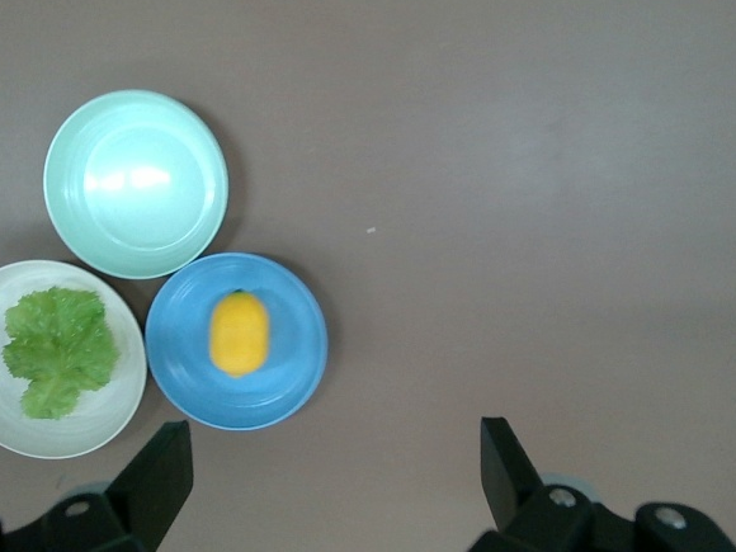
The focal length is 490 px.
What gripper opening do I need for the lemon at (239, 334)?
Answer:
Approx. 2.3 inches
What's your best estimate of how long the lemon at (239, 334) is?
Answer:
Approx. 3.4 inches
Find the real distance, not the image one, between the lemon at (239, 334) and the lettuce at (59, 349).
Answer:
Approx. 8.5 inches
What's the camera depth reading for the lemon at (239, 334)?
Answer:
Approx. 19.4 inches
